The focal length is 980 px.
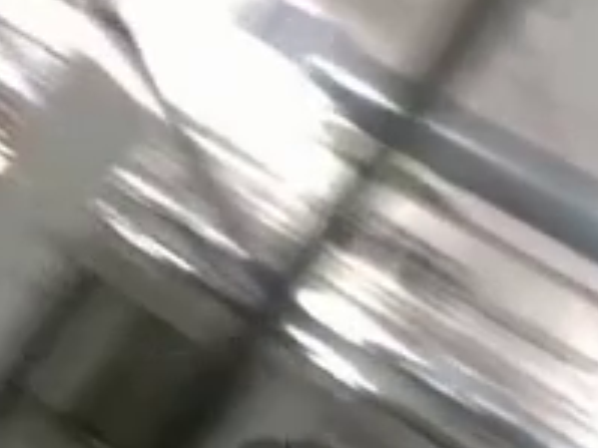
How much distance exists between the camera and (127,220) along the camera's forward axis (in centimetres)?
383.5

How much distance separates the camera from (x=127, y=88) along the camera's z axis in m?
3.687

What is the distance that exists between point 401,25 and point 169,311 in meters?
1.682

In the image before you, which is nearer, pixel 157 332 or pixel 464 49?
pixel 464 49

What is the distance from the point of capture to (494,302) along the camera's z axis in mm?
3377

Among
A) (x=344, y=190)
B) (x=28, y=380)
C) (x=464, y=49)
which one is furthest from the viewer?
(x=28, y=380)

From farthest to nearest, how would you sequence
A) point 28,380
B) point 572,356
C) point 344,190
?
point 28,380
point 572,356
point 344,190

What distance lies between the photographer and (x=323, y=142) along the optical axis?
3294 millimetres

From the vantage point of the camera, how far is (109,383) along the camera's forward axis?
3790mm

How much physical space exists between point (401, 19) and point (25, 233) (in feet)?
5.631

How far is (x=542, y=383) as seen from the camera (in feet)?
11.510

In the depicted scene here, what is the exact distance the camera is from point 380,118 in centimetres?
303.3

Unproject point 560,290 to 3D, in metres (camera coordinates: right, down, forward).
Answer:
(0.818, 0.217, 3.185)

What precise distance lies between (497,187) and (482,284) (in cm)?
49.1

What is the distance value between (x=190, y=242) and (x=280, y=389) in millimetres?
699

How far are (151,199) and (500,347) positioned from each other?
1.459 metres

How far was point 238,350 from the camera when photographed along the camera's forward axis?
10.836 ft

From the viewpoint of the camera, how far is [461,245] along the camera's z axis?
128.23 inches

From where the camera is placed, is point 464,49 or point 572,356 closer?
point 464,49

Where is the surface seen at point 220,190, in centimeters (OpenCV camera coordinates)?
(-31.1, -12.2, 379.1)

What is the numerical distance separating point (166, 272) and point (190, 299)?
0.150 meters

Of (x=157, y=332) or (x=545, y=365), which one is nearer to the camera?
(x=545, y=365)

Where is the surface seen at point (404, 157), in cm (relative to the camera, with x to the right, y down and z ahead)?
(31.3, -19.6, 307.0)
